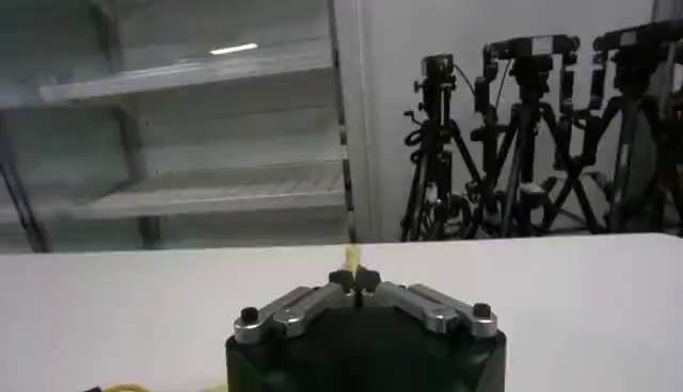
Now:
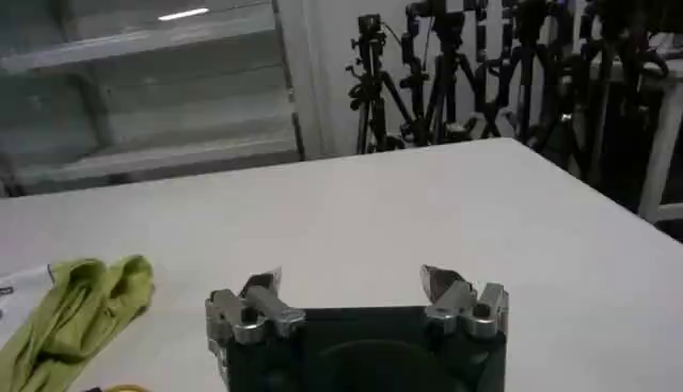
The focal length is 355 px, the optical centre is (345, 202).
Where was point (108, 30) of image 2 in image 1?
[154, 62]
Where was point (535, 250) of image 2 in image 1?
out of view
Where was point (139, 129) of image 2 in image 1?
[173, 165]
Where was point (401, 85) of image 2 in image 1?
[472, 137]
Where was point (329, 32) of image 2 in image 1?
[384, 72]
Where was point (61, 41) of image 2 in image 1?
[107, 71]
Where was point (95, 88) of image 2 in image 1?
[134, 120]
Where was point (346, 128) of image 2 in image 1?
[396, 176]
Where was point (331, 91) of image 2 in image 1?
[382, 135]
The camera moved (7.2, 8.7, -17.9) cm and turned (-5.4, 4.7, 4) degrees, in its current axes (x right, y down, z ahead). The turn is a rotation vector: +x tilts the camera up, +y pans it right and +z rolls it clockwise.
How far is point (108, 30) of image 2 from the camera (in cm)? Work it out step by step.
Same point in image 1: (154, 62)
Lens distortion: small
With the camera's turn undone = (154, 62) rotated by (5.4, -4.7, -4) degrees = (94, 29)
Disparity in x = 94 − 108 = -14 px
Pixels from centre = 94 − 345 = -251 px
Depth = (focal length × move right − pixels from centre × move ahead) ÷ disparity = (355 × 7.2 − (-251) × (-17.9)) ÷ (-14) = (2556 − 4492.9) ÷ (-14) = -1936.9 ÷ (-14) = 138.3 cm
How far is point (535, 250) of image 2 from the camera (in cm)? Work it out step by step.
Same point in image 1: out of view, so can't triangulate
Depth ≈ 34.1 cm
